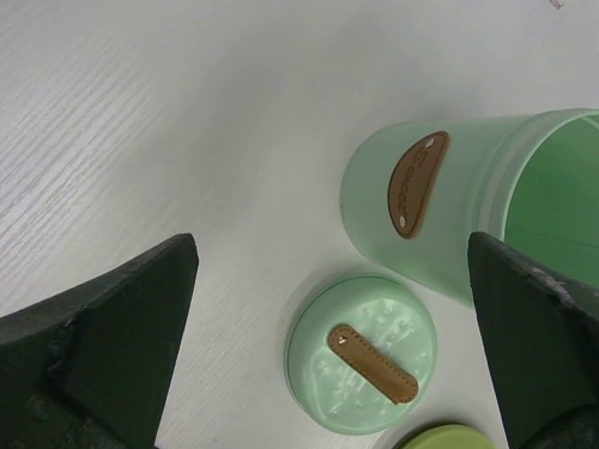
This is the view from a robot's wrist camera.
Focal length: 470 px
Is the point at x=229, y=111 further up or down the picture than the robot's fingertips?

up

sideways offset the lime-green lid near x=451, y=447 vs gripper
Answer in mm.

right 89

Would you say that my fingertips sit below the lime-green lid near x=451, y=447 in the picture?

no

